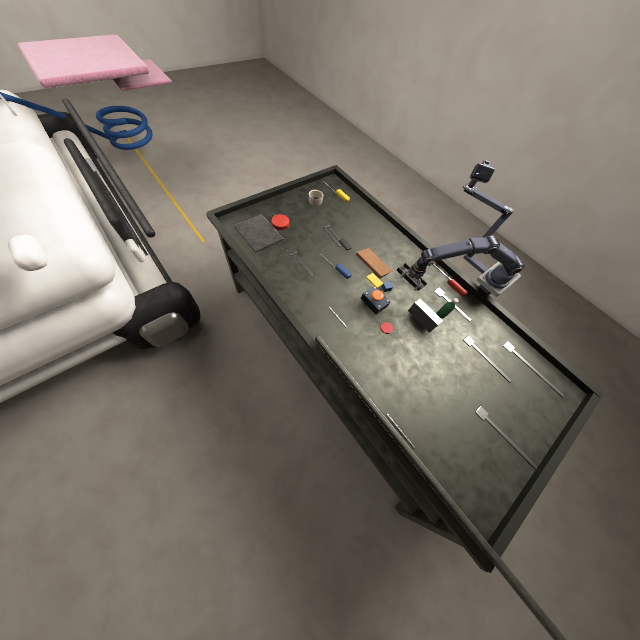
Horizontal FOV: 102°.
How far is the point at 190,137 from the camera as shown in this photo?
358.1 cm

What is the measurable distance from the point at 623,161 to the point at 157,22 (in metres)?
6.31

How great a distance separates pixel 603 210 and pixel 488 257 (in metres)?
0.99

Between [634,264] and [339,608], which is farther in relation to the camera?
[634,264]

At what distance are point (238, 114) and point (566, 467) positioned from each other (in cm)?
580.2

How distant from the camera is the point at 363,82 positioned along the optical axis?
374.5 cm

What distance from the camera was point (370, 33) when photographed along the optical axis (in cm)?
333.8

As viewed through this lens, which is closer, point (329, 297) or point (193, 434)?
point (329, 297)

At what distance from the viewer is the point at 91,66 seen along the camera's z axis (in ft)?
7.26

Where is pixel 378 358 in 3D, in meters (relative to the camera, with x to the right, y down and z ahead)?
(0.317, 0.209, 1.387)

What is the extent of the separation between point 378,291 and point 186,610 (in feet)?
6.96

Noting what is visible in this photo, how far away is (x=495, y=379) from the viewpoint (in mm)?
1403

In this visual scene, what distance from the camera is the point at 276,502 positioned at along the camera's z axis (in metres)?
1.73

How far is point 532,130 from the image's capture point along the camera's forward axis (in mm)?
2593

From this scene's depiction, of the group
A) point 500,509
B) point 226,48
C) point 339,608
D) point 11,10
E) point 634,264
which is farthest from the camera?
point 226,48

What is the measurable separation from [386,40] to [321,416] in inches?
178.66

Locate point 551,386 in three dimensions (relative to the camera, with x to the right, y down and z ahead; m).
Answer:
(1.278, 0.367, 1.411)

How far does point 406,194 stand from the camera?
3500 millimetres

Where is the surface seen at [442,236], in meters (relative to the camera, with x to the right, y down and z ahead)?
(1.521, -1.037, 3.175)

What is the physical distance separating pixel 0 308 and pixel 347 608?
2.47 meters

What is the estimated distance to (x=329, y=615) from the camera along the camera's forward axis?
1.50m

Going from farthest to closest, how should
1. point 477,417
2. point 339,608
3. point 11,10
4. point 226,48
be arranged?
point 226,48 → point 11,10 → point 339,608 → point 477,417

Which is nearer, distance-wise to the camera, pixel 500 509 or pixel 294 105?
pixel 500 509
